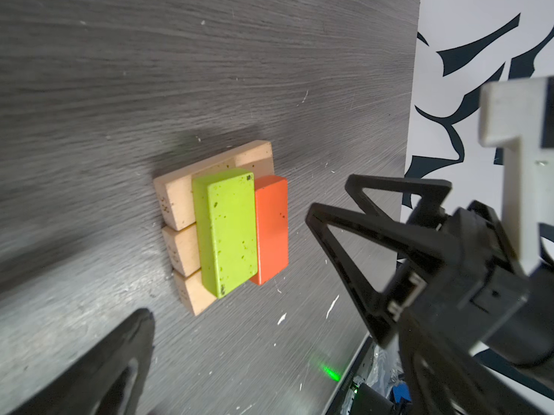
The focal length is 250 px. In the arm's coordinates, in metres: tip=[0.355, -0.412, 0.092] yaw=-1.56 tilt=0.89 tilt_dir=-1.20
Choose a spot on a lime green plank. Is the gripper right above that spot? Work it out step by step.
Lime green plank: pixel (227, 229)
Where the gripper would land: (184, 268)
Gap right in the image ≈ 0.015 m
Gap up in the image ≈ 0.020 m
Image right, in the arm's axes = (cos(yaw), sin(yaw)) = (cos(-1.56), sin(-1.56)) = (0.011, -1.000)
Image up, in the arm's axes = (-sin(yaw), cos(yaw)) = (1.000, 0.011)
Move = gap right * image right + gap up * image up = 0.015 * (0.011, -1.000) + 0.020 * (1.000, 0.011) = (0.020, -0.015) m
Goal = tip + move = (0.355, -0.412) + (0.020, -0.015) = (0.375, -0.427) m
Length of the move = sqrt(0.020^2 + (-0.015)^2) = 0.025 m
Lined up (within 0.02 m)? 0.025 >= 0.02, so no
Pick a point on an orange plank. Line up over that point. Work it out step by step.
Orange plank: pixel (271, 225)
Where the gripper would land: (184, 268)
Gap right in the image ≈ 0.048 m
Gap up in the image ≈ 0.012 m
Image right, in the arm's axes = (cos(yaw), sin(yaw)) = (cos(-1.56), sin(-1.56)) = (0.011, -1.000)
Image up, in the arm's axes = (-sin(yaw), cos(yaw)) = (1.000, 0.011)
Move = gap right * image right + gap up * image up = 0.048 * (0.011, -1.000) + 0.012 * (1.000, 0.011) = (0.013, -0.048) m
Goal = tip + move = (0.355, -0.412) + (0.013, -0.048) = (0.368, -0.460) m
Length of the move = sqrt(0.013^2 + (-0.048)^2) = 0.050 m
Lined up to begin with (within 0.02 m)? 0.050 >= 0.02, so no
